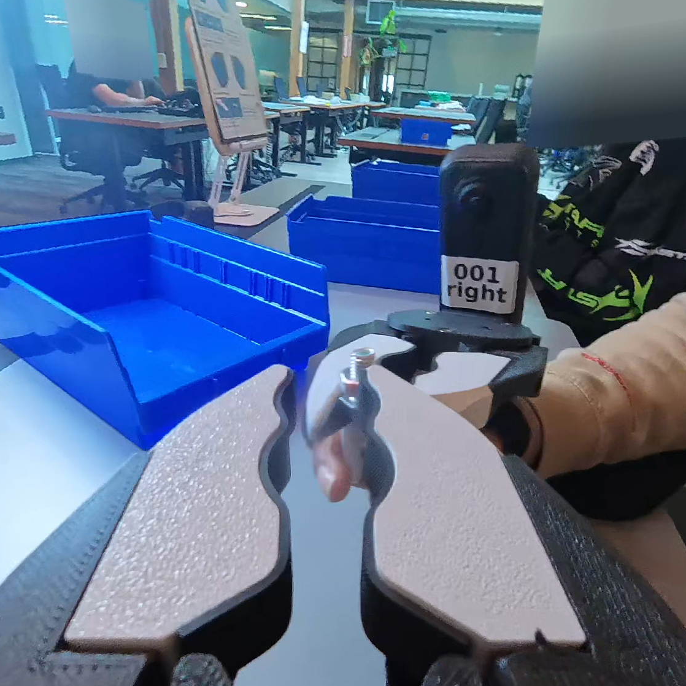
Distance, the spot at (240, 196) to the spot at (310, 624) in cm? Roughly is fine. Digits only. 131
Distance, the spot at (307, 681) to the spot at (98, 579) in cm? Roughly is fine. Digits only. 20
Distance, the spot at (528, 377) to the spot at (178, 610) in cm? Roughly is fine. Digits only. 17
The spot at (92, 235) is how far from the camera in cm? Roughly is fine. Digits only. 56
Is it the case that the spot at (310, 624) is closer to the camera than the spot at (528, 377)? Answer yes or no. no
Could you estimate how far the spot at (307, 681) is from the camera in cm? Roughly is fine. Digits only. 22
